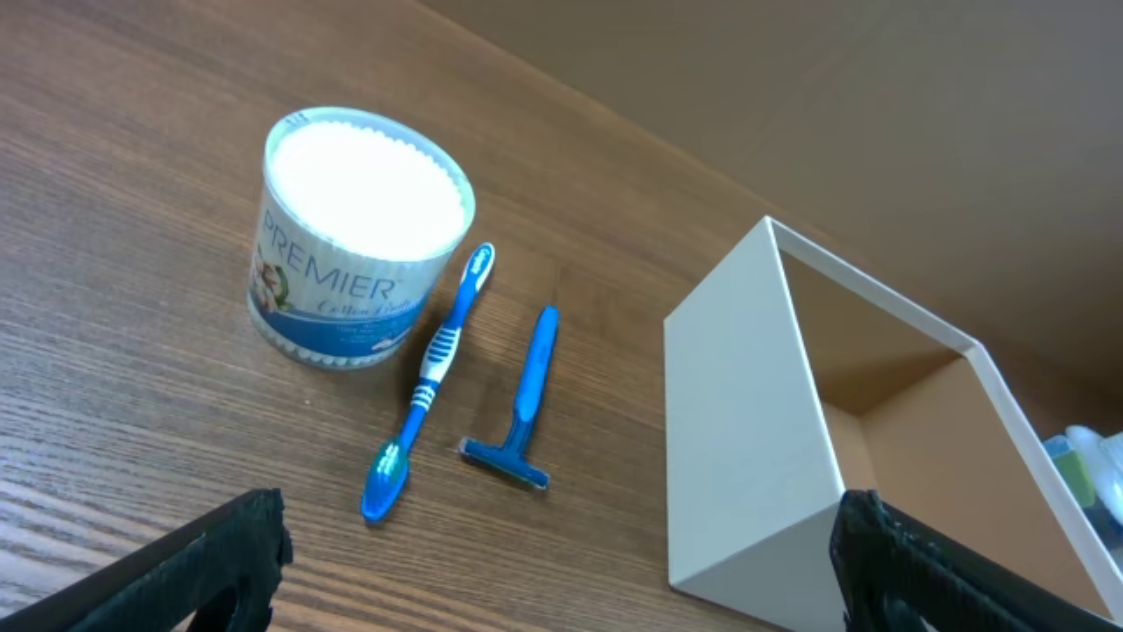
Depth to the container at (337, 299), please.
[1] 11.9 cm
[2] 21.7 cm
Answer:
[2]
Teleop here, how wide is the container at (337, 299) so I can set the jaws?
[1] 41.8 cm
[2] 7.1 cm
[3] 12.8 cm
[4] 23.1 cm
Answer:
[2]
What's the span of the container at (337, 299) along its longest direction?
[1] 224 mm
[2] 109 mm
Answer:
[2]
